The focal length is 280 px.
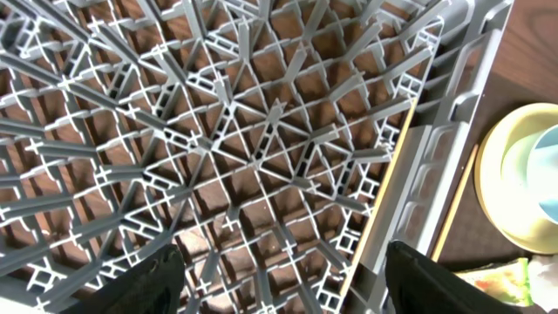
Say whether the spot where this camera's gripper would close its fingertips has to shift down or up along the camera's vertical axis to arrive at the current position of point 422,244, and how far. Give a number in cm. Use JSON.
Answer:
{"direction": "down", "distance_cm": 4.1}

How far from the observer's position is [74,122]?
0.934 feet

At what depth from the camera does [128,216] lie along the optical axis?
0.29 metres

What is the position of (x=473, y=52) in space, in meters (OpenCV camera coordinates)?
(0.192, -0.105, 0.280)

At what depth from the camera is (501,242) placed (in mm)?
356

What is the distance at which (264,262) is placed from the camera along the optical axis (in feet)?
1.05

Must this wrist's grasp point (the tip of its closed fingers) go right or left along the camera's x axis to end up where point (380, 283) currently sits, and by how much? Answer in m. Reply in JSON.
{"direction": "right", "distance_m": 0.096}

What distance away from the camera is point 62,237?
29.3 centimetres

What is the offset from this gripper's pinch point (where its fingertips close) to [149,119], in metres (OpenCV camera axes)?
(-0.123, -0.070, 0.171)

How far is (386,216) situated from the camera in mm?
300

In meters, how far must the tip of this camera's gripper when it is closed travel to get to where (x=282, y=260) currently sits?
0.24

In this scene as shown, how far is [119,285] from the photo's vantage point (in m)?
0.07

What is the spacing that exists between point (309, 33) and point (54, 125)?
0.28 metres

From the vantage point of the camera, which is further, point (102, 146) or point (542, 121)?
point (542, 121)

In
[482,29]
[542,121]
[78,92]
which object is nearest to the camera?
[78,92]

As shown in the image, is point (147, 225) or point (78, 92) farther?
point (147, 225)

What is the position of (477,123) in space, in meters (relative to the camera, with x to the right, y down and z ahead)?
(0.250, -0.043, 0.358)

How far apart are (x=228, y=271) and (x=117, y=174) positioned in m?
0.16

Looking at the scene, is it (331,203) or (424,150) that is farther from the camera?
(331,203)

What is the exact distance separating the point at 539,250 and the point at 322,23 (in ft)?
1.24

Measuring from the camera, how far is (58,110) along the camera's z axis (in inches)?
11.59

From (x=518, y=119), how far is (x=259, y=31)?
0.34m

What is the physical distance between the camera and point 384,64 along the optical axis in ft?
1.09

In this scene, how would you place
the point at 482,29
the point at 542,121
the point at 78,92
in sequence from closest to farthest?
the point at 78,92 < the point at 482,29 < the point at 542,121

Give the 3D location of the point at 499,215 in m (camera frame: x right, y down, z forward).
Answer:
(0.273, 0.073, 0.350)

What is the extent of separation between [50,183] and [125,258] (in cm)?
11.1

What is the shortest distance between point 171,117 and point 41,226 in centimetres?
17.4
